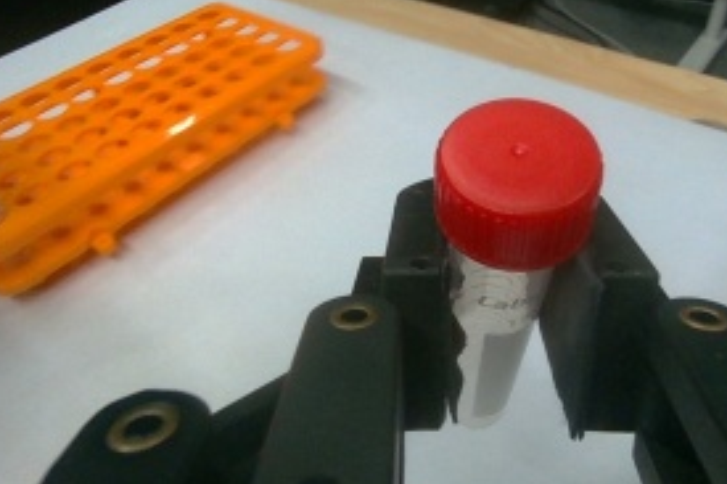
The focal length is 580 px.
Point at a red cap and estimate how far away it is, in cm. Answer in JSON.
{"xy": [519, 157], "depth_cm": 6.6}
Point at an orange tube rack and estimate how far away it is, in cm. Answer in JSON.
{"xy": [99, 141], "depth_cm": 32.3}
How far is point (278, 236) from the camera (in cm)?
32.9
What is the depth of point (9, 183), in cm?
30.3
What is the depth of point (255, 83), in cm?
36.3
